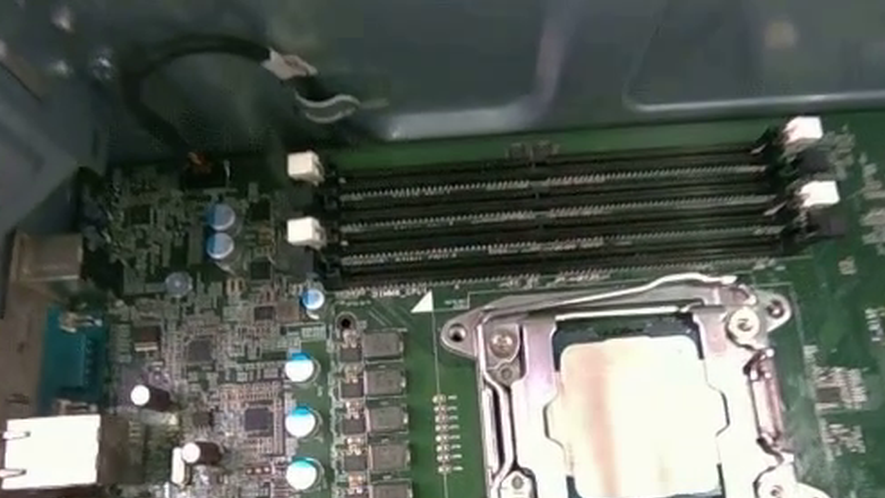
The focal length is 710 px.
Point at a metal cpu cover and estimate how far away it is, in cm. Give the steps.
Pixel: (631, 396)
Edges: (487, 437), (780, 397)
Size in pixels = √((780 − 487)² + (437 − 397)²) = 296 px
Actual size ≈ 8.3 cm
Distance = focal length × actual size / size in pixels = 710 × 8.3 / 296 = 19.9 cm
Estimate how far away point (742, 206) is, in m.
0.214
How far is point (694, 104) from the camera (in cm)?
22.0
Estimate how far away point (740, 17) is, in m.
0.179
